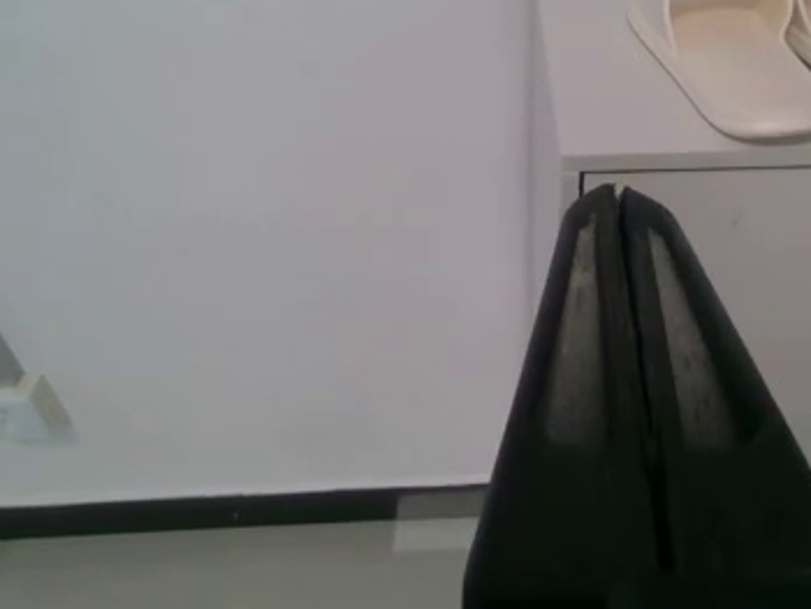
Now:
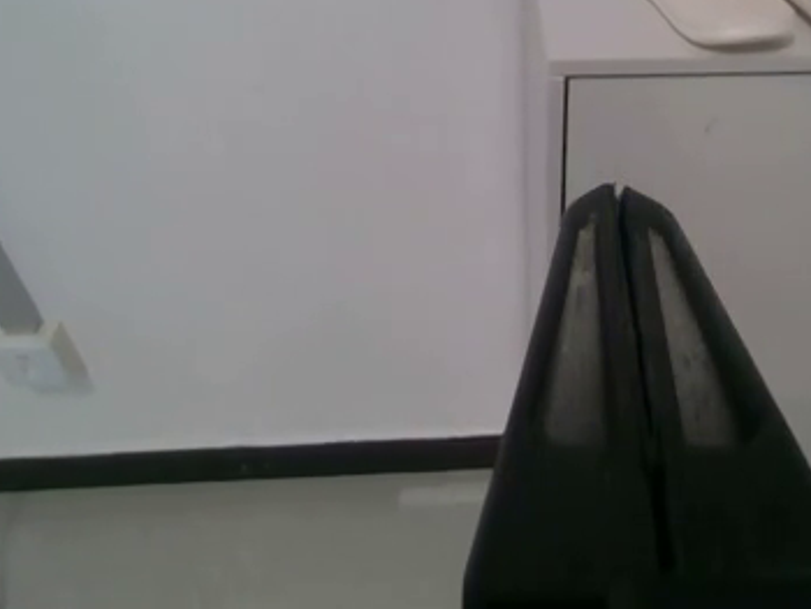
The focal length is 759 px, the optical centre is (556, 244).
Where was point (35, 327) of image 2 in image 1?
[15, 380]
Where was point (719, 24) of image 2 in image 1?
[752, 116]
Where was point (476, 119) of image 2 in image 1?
[478, 171]
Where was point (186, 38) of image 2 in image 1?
[170, 88]
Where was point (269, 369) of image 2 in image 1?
[261, 419]
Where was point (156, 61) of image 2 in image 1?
[138, 112]
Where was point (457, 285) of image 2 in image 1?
[457, 337]
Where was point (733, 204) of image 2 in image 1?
[760, 299]
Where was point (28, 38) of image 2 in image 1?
[1, 88]
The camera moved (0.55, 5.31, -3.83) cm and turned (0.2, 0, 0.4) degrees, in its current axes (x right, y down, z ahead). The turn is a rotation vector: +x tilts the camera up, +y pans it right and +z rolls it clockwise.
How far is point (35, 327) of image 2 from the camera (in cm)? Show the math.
In image 1: (15, 380)
Lens distortion: small
Without the rotation = (15, 380) rotated by (-0.2, 0, -0.4) degrees = (16, 387)
Parallax in y = 387 - 327 = 60 px
Pixels from centre = 387 - 244 = 143 px
Depth = (focal length * move down - pixels from centre * move ahead) / parallax = (759 * 5.31 - 143 * (-3.83)) / 60 = (4030.29 - (-547.69)) / 60 = 4577.98 / 60 = 76.3 cm
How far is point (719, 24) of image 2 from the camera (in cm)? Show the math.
In image 1: (752, 116)
Lens distortion: small
Without the rotation = (752, 116) rotated by (-0.2, 0, -0.4) degrees = (751, 117)
Parallax in y = 117 - 24 = 93 px
Pixels from centre = 117 - 244 = -127 px
Depth = (focal length * move down - pixels from centre * move ahead) / parallax = (759 * 5.31 - (-127) * (-3.83)) / 93 = (4030.29 - 486.41) / 93 = 3543.88 / 93 = 38.1 cm
